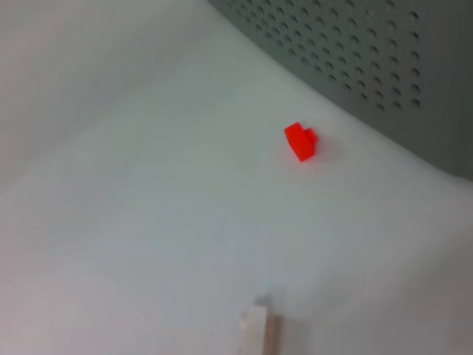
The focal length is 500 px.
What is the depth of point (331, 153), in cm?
28.5
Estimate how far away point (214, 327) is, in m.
0.261
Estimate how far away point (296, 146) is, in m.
0.282
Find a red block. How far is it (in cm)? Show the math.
Pixel: (301, 142)
Edge pixels: (294, 123), (311, 158)
Apparent span = sqrt((311 - 294)^2 + (158 - 123)^2) = 39 px
Actual span: about 2.2 cm
Distance = focal length * actual span / apparent span = 500 * 2.2 / 39 = 28.2 cm
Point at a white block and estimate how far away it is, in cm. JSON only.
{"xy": [259, 329], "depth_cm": 24.0}
